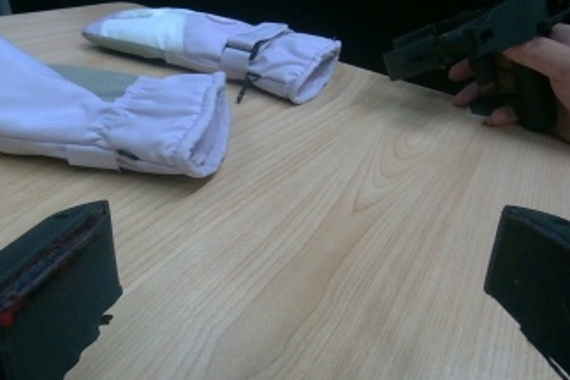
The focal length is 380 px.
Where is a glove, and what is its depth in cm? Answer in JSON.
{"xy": [282, 58], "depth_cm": 31.3}
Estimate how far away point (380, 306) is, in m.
0.16
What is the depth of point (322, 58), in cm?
33.0
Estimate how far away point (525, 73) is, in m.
0.30
